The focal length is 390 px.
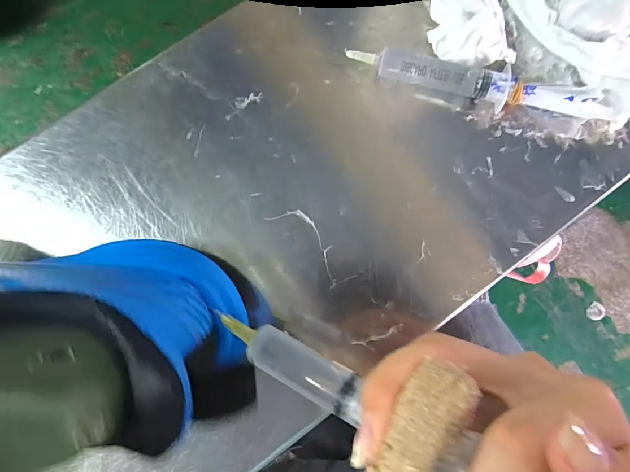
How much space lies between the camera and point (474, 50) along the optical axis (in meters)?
0.22

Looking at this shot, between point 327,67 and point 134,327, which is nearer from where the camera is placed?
point 134,327

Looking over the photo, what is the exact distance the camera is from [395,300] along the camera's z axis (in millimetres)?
224

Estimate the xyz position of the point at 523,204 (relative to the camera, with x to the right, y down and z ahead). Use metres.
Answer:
(0.126, -0.019, 0.225)

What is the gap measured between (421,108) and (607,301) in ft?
3.17

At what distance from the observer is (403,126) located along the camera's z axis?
23.6cm

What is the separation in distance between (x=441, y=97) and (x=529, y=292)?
85.9 centimetres

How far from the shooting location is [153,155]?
9.53 inches

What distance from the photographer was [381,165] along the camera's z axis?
0.23 metres

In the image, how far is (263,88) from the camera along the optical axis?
0.24m

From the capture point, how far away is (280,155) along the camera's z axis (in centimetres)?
23.8

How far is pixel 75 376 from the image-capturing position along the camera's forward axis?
0.12 m

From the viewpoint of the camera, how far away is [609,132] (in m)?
0.23

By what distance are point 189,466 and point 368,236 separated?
162 millimetres

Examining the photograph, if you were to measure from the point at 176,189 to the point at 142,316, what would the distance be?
0.12m

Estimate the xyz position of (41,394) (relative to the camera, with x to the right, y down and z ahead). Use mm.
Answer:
(-74, 43, 112)

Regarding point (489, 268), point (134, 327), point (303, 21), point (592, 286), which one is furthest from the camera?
point (592, 286)

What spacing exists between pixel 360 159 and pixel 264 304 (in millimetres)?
103

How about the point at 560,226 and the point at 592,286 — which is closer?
the point at 560,226

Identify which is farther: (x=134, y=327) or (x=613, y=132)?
(x=613, y=132)

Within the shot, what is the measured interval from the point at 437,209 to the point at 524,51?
0.376ft

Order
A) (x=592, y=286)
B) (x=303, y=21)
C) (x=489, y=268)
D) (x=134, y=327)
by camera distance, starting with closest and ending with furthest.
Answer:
(x=134, y=327)
(x=489, y=268)
(x=303, y=21)
(x=592, y=286)

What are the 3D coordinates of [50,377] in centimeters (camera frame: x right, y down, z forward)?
(-7.5, 4.1, 11.7)
